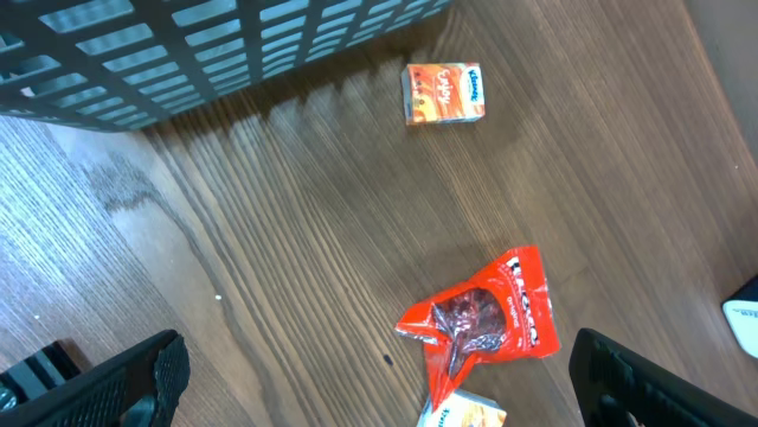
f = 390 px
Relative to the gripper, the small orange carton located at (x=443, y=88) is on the right.
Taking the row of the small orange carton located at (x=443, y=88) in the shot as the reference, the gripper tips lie below it.
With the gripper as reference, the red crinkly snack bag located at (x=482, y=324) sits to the right.
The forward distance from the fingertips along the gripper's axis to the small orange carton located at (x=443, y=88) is 30 cm.
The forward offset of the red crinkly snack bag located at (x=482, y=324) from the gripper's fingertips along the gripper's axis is 20 cm.
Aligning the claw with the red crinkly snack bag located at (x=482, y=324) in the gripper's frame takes 9 cm right and 17 cm down.
